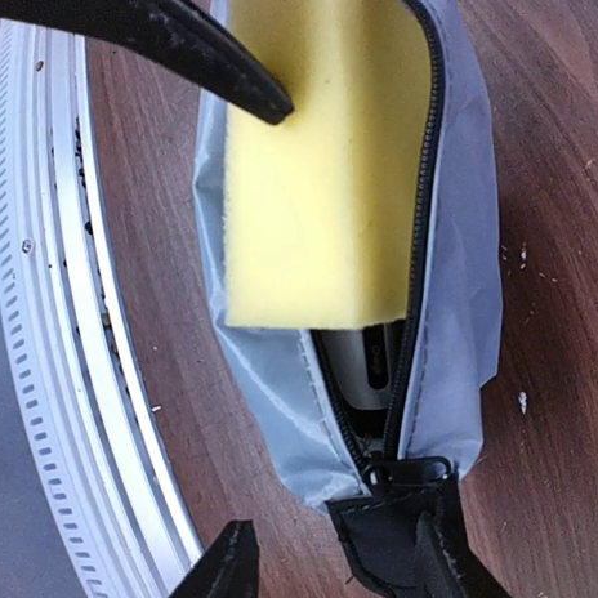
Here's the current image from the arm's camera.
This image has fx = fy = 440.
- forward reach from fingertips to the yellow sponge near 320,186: 1.3 centimeters
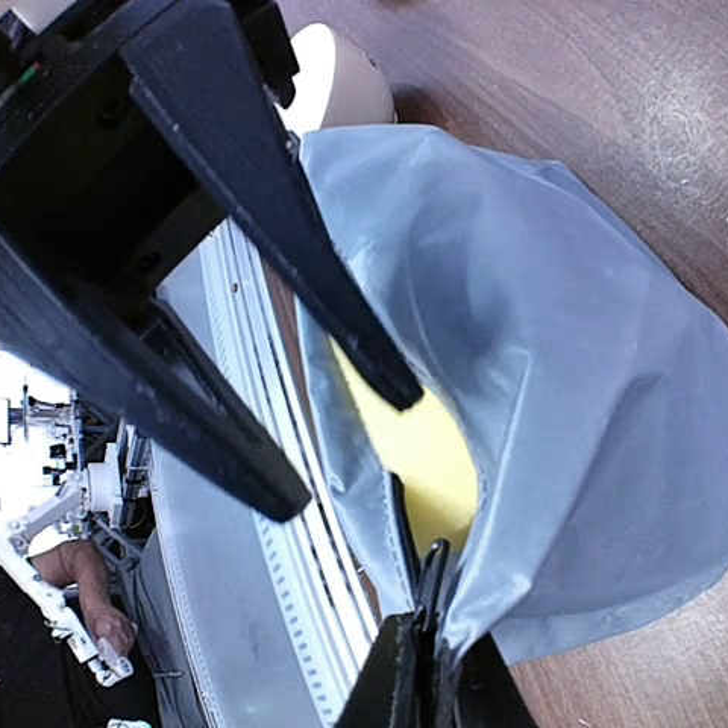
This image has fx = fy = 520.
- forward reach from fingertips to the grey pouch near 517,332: 2.1 centimeters
